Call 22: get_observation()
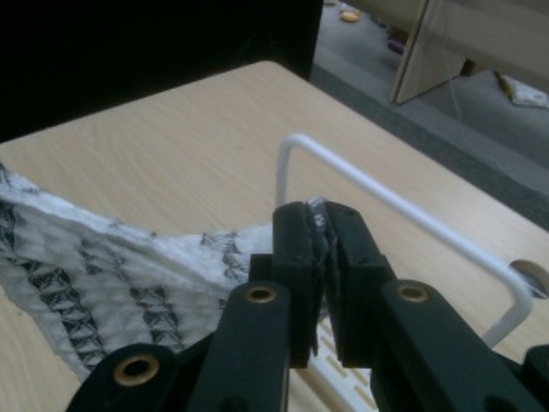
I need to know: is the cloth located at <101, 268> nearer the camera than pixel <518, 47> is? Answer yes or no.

Yes

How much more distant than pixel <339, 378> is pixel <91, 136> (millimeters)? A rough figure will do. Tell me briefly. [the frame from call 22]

It's 217 mm deeper.

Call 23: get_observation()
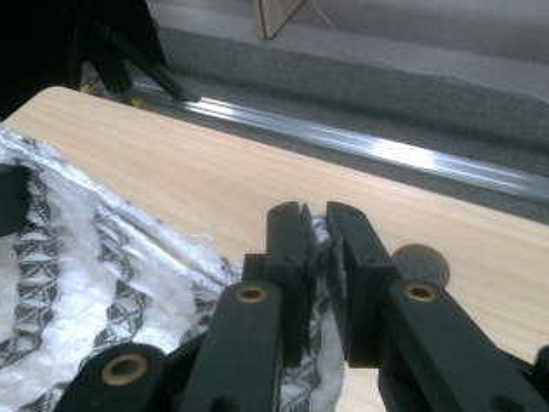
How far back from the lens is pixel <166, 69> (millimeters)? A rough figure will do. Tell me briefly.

Pixel <166, 69> sits about 1392 mm away.

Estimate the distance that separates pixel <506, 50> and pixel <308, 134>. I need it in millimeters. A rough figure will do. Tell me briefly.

They're about 853 mm apart.

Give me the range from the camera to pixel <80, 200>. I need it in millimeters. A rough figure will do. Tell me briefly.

112 mm from the camera.

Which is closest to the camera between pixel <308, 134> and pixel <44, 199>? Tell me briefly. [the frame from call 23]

Pixel <44, 199> is nearer the lens.

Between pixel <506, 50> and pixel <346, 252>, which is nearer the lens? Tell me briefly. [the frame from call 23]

It looks like pixel <346, 252> is nearer.

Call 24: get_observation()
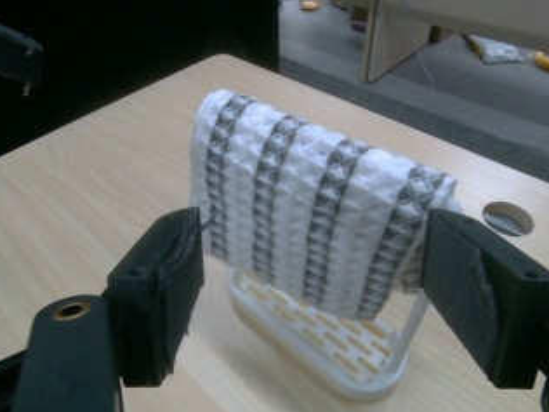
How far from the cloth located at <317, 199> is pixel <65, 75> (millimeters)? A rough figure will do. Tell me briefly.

About 1215 mm.

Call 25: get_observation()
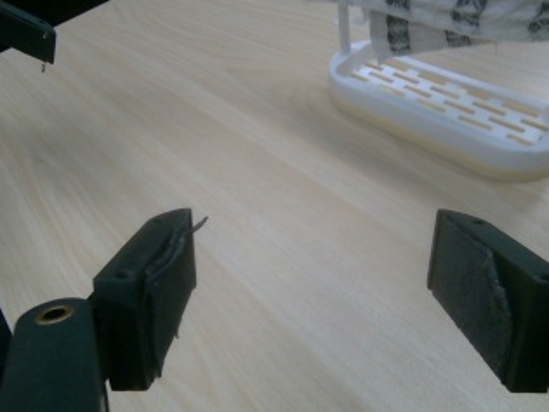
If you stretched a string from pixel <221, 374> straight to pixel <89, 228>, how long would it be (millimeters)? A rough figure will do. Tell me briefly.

roughly 139 mm

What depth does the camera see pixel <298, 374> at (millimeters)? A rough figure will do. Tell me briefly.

About 173 mm from the camera.

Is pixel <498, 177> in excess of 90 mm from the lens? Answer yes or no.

Yes

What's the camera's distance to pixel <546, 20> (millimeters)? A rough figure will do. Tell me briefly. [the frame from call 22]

I'd say 1231 mm.

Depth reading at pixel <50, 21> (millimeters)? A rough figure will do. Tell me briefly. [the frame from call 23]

I'd say 1196 mm.

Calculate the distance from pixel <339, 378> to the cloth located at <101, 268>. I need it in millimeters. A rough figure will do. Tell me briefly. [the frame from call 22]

Somewhere around 246 mm.

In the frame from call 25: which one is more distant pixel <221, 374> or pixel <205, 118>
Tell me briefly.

Pixel <205, 118> is farther.

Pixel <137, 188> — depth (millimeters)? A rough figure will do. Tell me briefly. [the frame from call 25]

268 mm or so.

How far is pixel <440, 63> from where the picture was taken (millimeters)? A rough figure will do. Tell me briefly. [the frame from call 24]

Maybe 1870 mm.

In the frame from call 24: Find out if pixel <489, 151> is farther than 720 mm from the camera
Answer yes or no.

Yes

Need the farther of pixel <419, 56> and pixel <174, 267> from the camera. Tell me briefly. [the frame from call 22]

Pixel <419, 56> is farther.

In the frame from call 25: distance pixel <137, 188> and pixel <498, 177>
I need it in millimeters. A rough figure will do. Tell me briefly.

Roughly 232 mm in a straight line.

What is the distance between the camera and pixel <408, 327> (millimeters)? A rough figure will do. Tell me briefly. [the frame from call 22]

Somewhere near 60 mm.

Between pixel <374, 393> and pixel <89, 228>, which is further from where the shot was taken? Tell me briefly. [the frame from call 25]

I'd go with pixel <89, 228>.

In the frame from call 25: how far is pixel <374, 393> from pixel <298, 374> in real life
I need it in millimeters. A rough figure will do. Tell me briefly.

Estimated: 34 mm.

